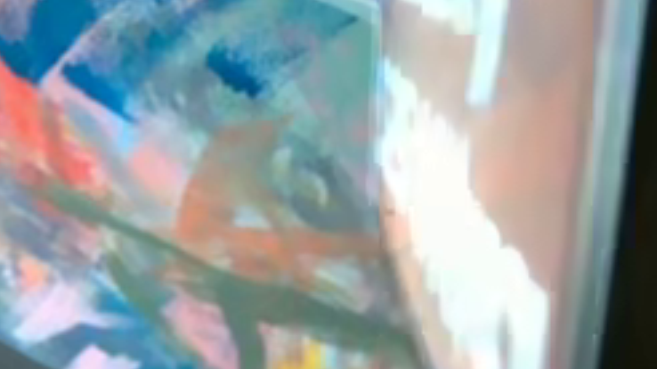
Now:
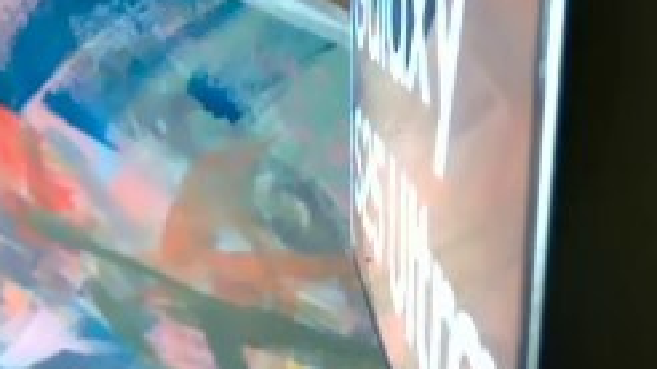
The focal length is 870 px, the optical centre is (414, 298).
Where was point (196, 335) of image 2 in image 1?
[212, 311]
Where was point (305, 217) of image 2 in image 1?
[323, 194]
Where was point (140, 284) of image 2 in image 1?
[157, 259]
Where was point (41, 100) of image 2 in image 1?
[59, 72]
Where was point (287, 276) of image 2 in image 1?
[304, 253]
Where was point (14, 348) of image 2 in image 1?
[31, 321]
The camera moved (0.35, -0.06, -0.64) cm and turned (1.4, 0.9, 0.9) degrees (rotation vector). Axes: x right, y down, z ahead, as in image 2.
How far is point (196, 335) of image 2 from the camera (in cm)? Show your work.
Match in image 1: (212, 311)
Lens distortion: small
Without the rotation = (212, 311) rotated by (-1.4, -0.9, -0.9) degrees = (198, 336)
Shift in x = 198 - 196 = 2 px, too small to triangulate
Depth ≈ 115.9 cm
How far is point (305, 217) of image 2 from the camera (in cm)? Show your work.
Match in image 1: (323, 194)
Lens distortion: small
Without the rotation = (323, 194) rotated by (-1.4, -0.9, -0.9) degrees = (308, 217)
Shift in x = 308 - 305 = 3 px, too small to triangulate
Depth ≈ 98.9 cm
